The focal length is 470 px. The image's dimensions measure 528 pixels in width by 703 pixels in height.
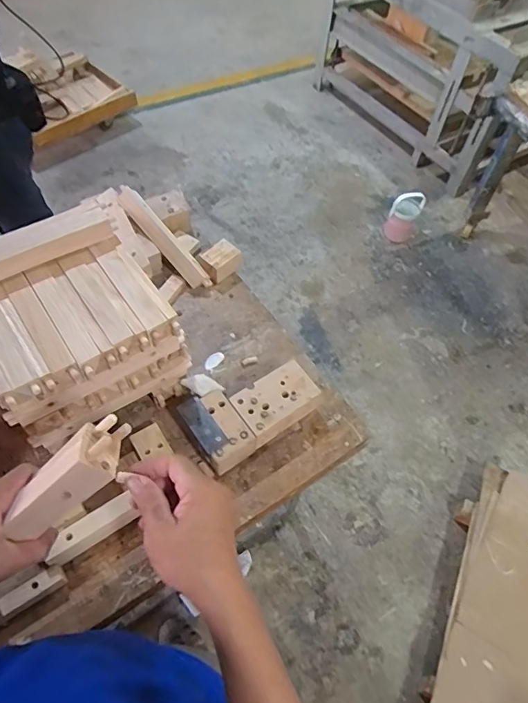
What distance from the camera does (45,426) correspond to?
0.685 meters

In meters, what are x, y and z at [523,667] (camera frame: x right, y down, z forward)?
(0.661, 0.804, 1.231)

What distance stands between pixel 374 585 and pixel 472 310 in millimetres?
1203

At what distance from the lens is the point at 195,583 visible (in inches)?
15.26

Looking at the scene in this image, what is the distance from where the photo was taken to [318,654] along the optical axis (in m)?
1.321

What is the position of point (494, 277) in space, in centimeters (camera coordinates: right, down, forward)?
(104.3, -33.8, 212.8)

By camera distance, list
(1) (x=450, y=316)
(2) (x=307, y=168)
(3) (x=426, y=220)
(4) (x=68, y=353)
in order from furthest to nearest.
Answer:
(2) (x=307, y=168)
(3) (x=426, y=220)
(1) (x=450, y=316)
(4) (x=68, y=353)

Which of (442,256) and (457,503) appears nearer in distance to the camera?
(457,503)

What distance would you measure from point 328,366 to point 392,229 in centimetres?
83.5

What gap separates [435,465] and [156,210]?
1252 millimetres

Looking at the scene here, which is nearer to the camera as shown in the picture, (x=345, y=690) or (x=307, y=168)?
(x=345, y=690)

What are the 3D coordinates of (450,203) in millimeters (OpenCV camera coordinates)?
(945, -751, 2364)

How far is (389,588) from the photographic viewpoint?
1.422 meters

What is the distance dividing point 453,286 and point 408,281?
195mm

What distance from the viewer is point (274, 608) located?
137.1 cm

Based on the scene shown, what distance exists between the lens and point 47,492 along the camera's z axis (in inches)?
16.93

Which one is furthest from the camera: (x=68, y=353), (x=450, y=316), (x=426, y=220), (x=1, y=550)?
(x=426, y=220)

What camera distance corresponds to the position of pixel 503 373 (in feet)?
6.064

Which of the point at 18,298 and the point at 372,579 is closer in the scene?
the point at 18,298

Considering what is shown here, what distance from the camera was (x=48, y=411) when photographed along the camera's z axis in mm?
664

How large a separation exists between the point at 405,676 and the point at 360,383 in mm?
900

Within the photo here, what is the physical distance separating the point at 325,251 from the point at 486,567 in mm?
1363

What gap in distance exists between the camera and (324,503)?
60.54 inches
